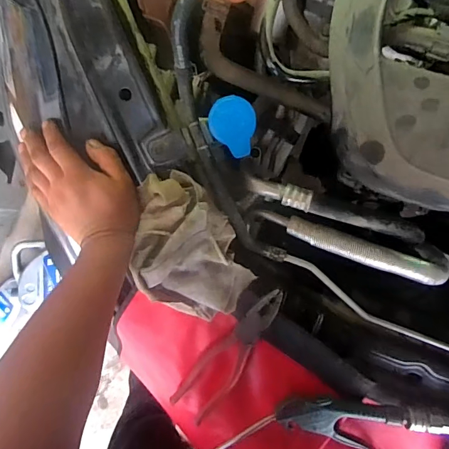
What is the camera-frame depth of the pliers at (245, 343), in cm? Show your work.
Edges: (262, 296), (175, 403)
Real span parallel to the image plane ≈ 16.6 cm
Span in pixels = √((262 − 175)² + (403 − 296)²) = 138 px
Focal length ≈ 400 px
Distance from the camera = focal length × real span / span in pixels = 400 × 16.6 / 138 = 48.1 cm
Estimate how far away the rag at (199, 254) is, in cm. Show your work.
Edges: (184, 173), (185, 313)
Real span parallel to the image plane ≈ 15.8 cm
Span in pixels = √((185 − 184)² + (313 − 173)²) = 140 px
Distance from the camera = focal length × real span / span in pixels = 400 × 15.8 / 140 = 45.1 cm
